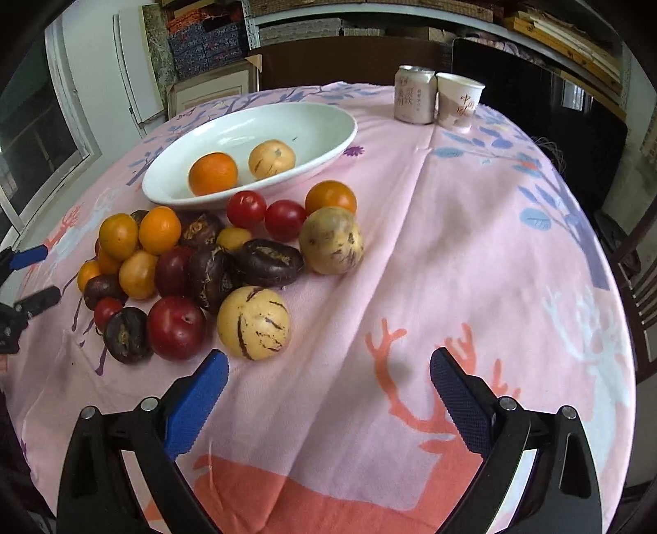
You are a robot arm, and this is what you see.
<question>Which object has the greater depth, pixel (204,189) or the paper cup near (459,101)?</question>
<answer>the paper cup near (459,101)</answer>
<question>Work out which of the yellow pepino melon near (272,159) and the white plate near (320,123) is closer to the camera.</question>
<answer>the yellow pepino melon</answer>
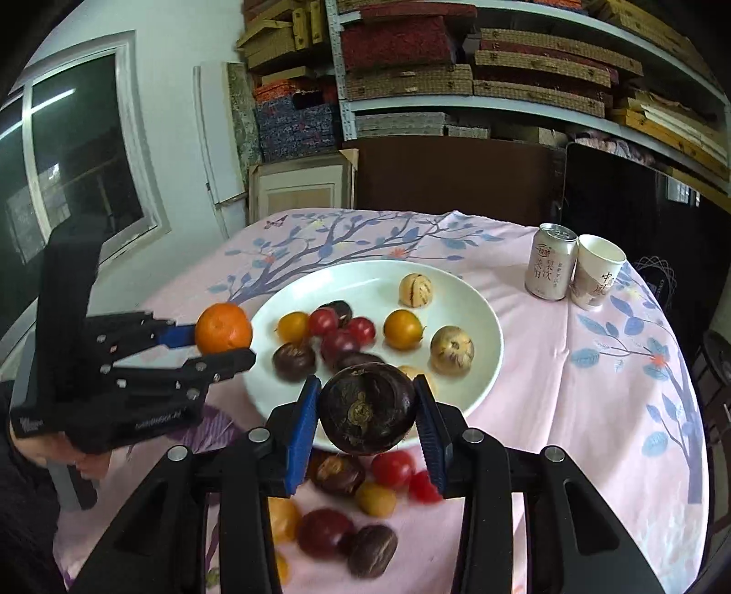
<question>Which object has the greater depth, pixel (233,167) or the passion fruit near (367,408)?</question>
<answer>pixel (233,167)</answer>
<question>Work out which of pixel (251,204) and pixel (409,226) is closer to the camera.</question>
<answer>pixel (409,226)</answer>
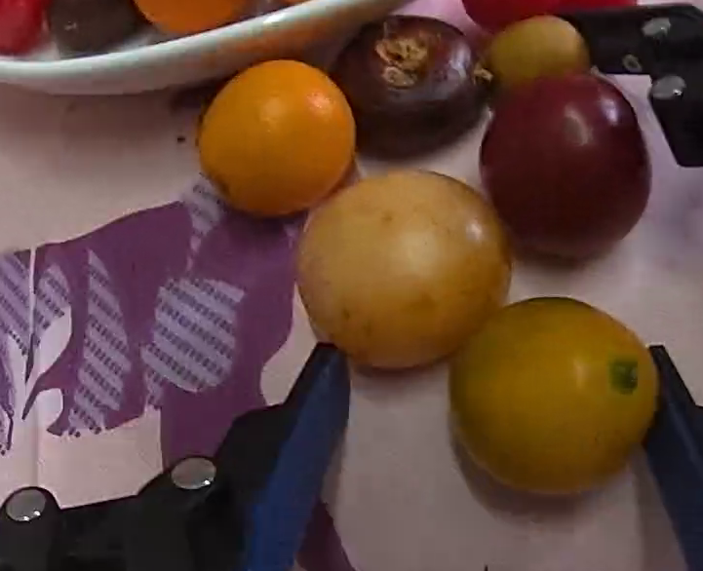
<question>Which object has the greater depth, the dark red fruit near (564,165) or the dark brown fruit near (412,82)?</question>
<answer>the dark brown fruit</answer>
<question>Work out which of pixel (375,151) and the pale yellow fruit near (401,267) is closer to the camera.</question>
<answer>the pale yellow fruit near (401,267)</answer>
